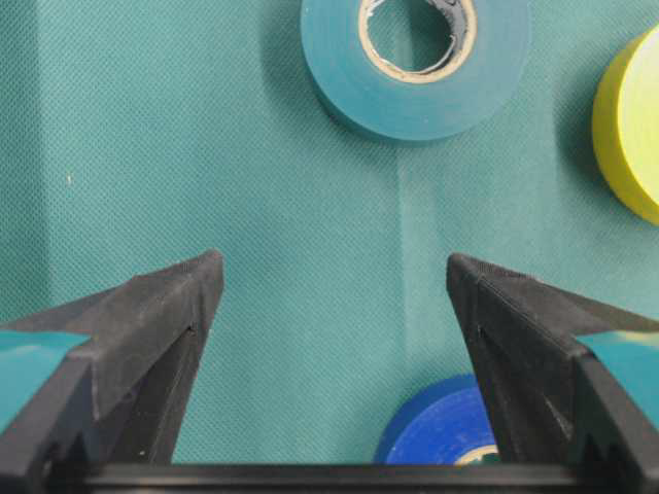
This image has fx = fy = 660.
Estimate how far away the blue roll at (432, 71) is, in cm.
21.2
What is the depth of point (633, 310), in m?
0.23
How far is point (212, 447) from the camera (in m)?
0.22
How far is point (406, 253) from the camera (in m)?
0.22
